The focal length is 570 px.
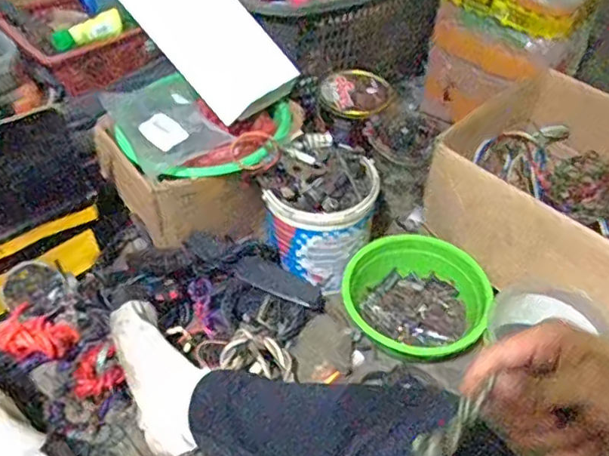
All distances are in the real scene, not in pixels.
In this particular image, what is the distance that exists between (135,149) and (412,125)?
49.4 centimetres

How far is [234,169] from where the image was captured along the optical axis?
2.835ft

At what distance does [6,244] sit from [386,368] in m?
0.586

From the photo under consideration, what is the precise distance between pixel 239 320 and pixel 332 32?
1.901ft

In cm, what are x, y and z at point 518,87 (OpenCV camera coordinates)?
(42.7, -28.1, 112.7)

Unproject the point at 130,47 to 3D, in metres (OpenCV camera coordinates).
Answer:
(-0.284, -0.296, 0.950)

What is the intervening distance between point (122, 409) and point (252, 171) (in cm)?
39.0

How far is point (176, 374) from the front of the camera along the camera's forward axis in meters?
0.779

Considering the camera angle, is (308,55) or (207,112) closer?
(207,112)

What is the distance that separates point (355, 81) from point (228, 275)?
0.495m

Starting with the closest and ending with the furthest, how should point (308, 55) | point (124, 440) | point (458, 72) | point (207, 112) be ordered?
point (124, 440) → point (207, 112) → point (308, 55) → point (458, 72)

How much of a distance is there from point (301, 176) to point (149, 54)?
34.2cm

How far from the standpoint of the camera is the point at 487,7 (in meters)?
1.089

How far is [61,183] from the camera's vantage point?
34.13 inches

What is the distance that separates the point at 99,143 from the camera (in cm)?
94.3

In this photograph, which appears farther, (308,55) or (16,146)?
(308,55)

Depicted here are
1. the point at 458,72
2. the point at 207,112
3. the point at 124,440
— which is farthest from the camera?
the point at 458,72

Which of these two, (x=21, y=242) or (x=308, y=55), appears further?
(x=308, y=55)

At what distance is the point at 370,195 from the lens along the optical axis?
2.724ft

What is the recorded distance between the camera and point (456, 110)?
1271 mm

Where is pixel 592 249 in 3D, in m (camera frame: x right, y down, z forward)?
(0.396, 0.030, 0.770)

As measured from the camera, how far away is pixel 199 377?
0.785m

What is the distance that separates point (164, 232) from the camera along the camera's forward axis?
915mm
